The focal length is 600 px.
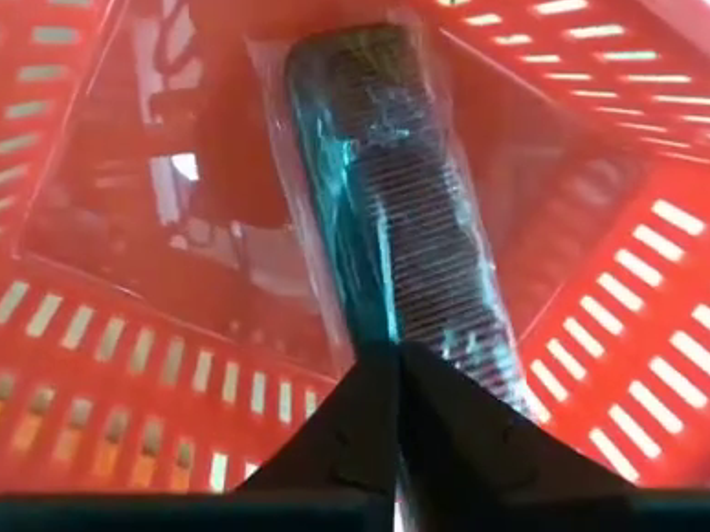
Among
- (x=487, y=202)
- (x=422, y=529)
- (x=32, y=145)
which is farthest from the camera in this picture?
(x=487, y=202)

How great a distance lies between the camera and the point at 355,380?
8.6 centimetres

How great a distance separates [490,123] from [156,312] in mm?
92

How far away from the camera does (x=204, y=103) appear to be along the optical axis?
0.397 ft

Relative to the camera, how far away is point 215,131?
0.407ft

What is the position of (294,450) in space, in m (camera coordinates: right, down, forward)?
(-0.007, 0.020, 0.065)

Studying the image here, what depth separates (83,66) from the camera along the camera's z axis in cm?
11.5

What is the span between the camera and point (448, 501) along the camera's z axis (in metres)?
0.071

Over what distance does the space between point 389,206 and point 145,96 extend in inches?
2.26

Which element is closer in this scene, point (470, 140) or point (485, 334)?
point (485, 334)

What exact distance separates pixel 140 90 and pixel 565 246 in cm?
11.0

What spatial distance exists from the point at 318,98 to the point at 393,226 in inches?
1.02

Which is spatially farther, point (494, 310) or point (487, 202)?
point (487, 202)

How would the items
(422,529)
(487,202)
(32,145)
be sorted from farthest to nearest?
1. (487,202)
2. (32,145)
3. (422,529)

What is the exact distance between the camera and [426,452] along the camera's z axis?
8.1 cm

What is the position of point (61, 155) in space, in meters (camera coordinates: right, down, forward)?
(-0.063, -0.024, 0.126)

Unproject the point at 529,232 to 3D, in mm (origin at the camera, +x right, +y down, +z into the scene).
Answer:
(45, -9, 152)

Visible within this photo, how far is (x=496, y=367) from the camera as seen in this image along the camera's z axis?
0.332ft

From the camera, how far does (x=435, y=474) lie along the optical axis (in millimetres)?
77

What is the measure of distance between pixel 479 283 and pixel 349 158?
0.031 meters

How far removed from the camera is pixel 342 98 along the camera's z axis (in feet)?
0.335

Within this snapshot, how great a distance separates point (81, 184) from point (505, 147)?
0.096 m
